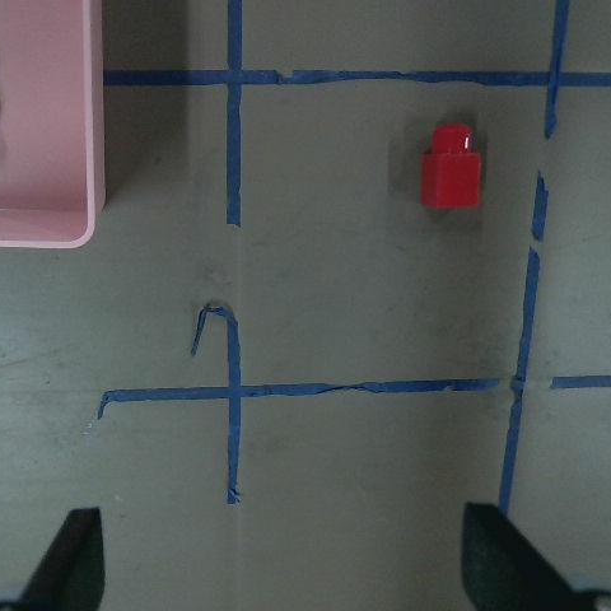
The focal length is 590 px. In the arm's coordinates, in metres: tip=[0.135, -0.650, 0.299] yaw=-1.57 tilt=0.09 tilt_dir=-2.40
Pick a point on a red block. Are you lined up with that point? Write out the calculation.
Red block: at (452, 168)
Spot straight below the gripper: (227, 311)
Offset right in the picture ≈ 0.158 m
Offset up in the picture ≈ 0.104 m
Picture right, in the arm's axes = (cos(yaw), sin(yaw)) = (cos(-1.57), sin(-1.57)) = (0.001, -1.000)
Picture up, in the arm's axes = (-sin(yaw), cos(yaw)) = (1.000, 0.001)
Move = offset right × picture right + offset up × picture up = 0.158 × (0.001, -1.000) + 0.104 × (1.000, 0.001) = (0.104, -0.158) m
Target = tip + move = (0.135, -0.650) + (0.104, -0.158) = (0.239, -0.808) m
Length of the move = √(0.104² + (-0.158)²) = 0.189 m
Lined up (within 0.02 m)? 0.189 ≥ 0.02, so no
